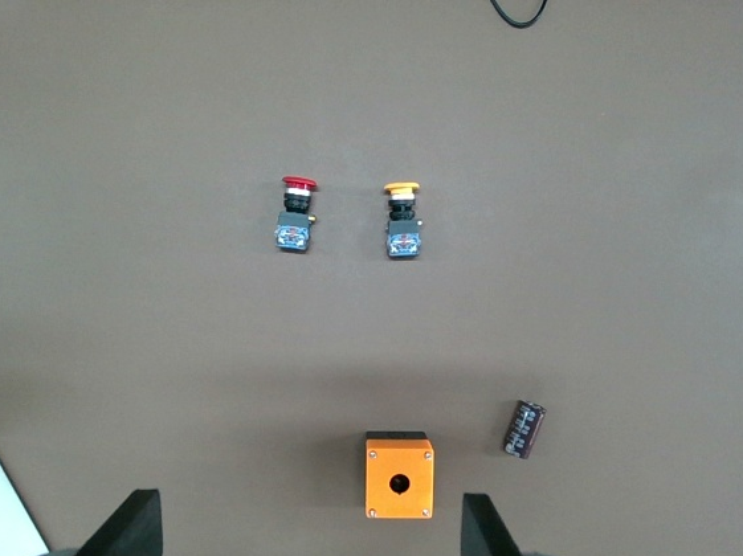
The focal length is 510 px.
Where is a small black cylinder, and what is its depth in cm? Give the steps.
Location: (526, 429)
Edge pixels: (512, 455), (533, 402)
Size in pixels = √((533 − 512)² + (455 − 402)²) = 57 px
Real size ≈ 6.5 cm
Depth = focal length × real size / size in pixels = 510 × 6.5 / 57 = 58.2 cm
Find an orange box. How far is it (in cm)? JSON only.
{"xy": [400, 478], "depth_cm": 56.6}
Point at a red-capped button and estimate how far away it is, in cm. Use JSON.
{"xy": [297, 213], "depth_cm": 55.7}
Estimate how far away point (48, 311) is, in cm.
59.9
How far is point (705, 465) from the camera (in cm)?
60.6
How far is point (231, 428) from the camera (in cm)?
60.8
